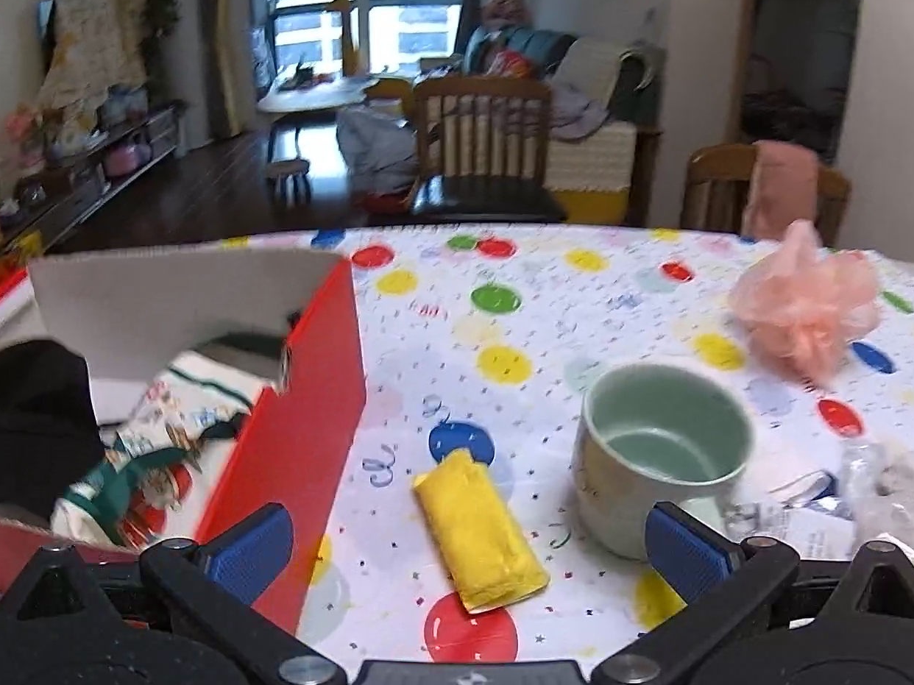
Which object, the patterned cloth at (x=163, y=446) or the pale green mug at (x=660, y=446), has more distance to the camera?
the pale green mug
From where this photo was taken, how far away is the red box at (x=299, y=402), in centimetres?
approximately 24.3 cm
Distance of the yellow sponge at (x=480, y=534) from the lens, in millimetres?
approximately 260 mm
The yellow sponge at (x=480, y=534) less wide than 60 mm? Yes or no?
yes
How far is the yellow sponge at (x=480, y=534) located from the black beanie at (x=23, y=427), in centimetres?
approximately 27.9 cm
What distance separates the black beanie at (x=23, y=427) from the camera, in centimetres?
approximately 25.4 cm
